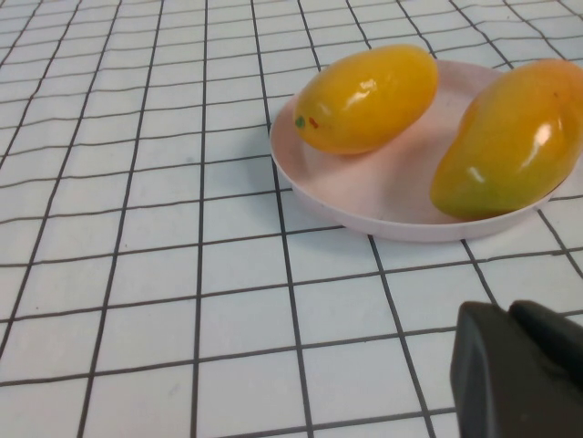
The estimated distance from the pink plate located at <373, 193> to the yellow fruit located at <363, 99> is 5.6 cm.
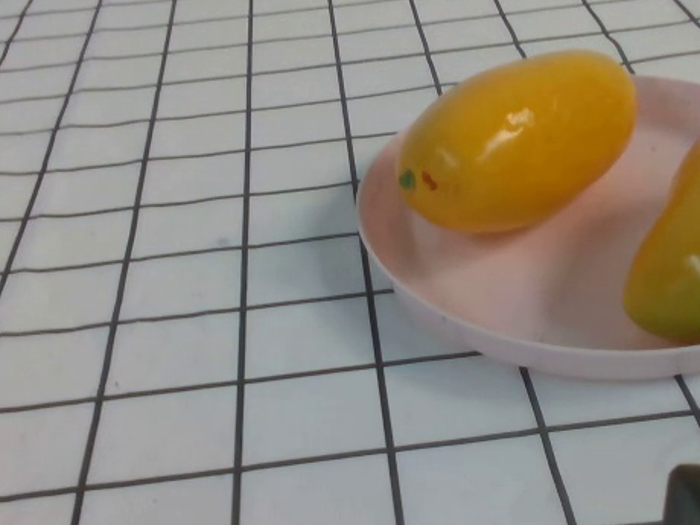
The estimated distance from the pink plate located at <530, 297> to the yellow fruit located at <519, 137> is 5.7 cm.
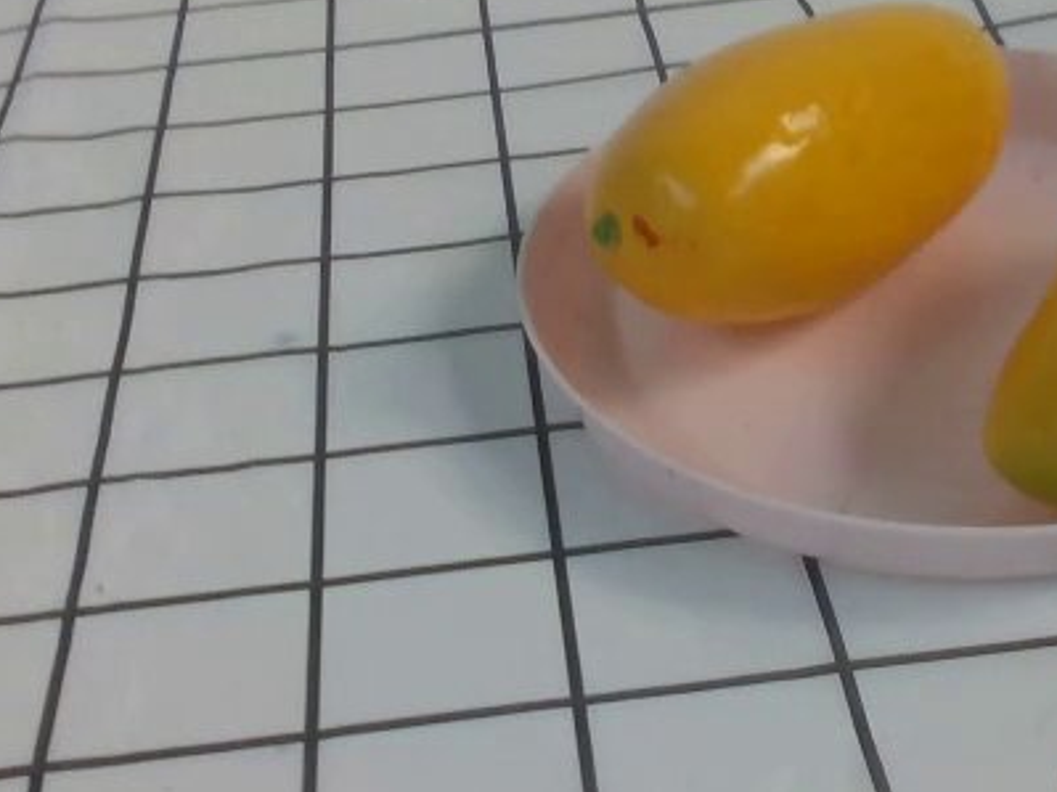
The estimated distance from the pink plate located at <819, 438> to the fruit located at <782, 173> is 5.5 cm.
